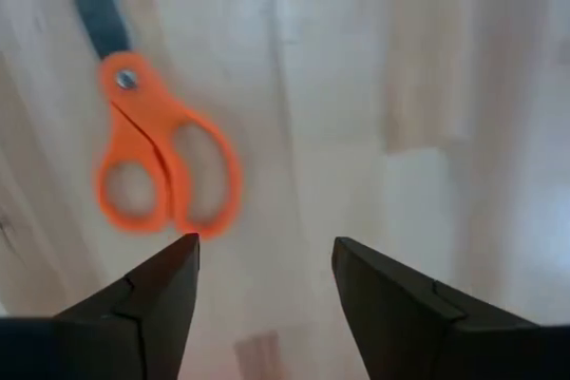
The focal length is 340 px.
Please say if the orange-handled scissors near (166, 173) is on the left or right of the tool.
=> left
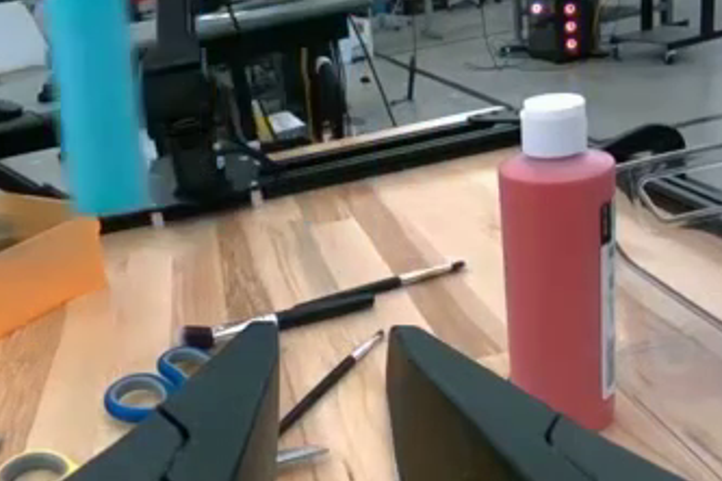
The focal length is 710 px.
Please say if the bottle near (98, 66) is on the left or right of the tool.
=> left
